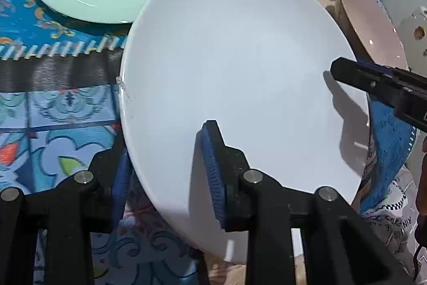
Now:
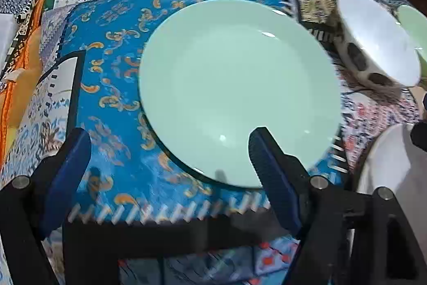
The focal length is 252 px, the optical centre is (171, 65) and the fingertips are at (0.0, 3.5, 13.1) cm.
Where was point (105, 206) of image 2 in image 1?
out of view
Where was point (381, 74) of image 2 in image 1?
out of view
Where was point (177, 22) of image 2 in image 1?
out of view
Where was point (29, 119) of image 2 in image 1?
out of view
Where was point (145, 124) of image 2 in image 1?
out of view
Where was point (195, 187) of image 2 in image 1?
[61, 31]
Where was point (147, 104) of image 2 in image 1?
out of view
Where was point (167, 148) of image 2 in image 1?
[44, 3]
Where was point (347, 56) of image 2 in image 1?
out of view
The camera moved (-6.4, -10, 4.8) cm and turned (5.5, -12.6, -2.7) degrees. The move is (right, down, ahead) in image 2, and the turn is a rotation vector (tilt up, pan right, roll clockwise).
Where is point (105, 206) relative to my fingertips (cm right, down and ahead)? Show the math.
Match in image 1: out of view, so can't triangulate
Estimated depth ~ 14.8 cm
Right of the camera ~ -4.5 cm
Down from the camera ~ 9.6 cm
Offset = (right, down, depth) - fingertips = (-4.5, 9.6, 14.8) - (0.0, 3.5, 13.1) = (-4.5, 6.1, 1.7) cm
Between the fingers? no
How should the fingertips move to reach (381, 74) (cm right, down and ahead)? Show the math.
Match in image 1: out of view, so can't triangulate
Estimated depth ~ 18.4 cm
Right of the camera ~ 20.7 cm
Down from the camera ~ 0.8 cm
Offset = (right, down, depth) - fingertips = (20.7, 0.8, 18.4) - (0.0, 3.5, 13.1) = (20.7, -2.7, 5.3) cm
Between the fingers? no
